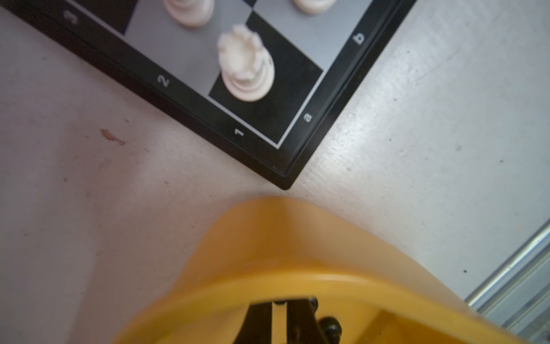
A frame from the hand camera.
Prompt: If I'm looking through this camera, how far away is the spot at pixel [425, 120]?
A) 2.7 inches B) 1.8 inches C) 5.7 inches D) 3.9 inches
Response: D

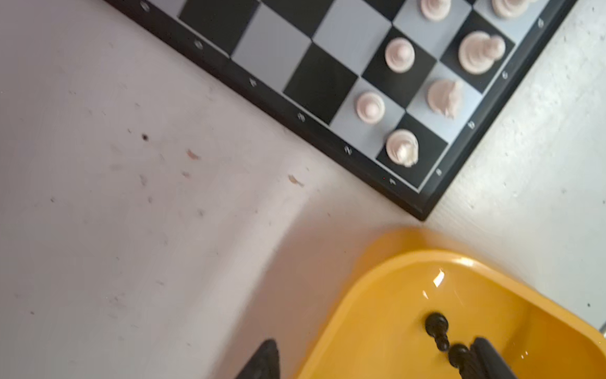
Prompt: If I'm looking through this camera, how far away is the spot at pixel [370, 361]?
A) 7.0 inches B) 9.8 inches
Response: B

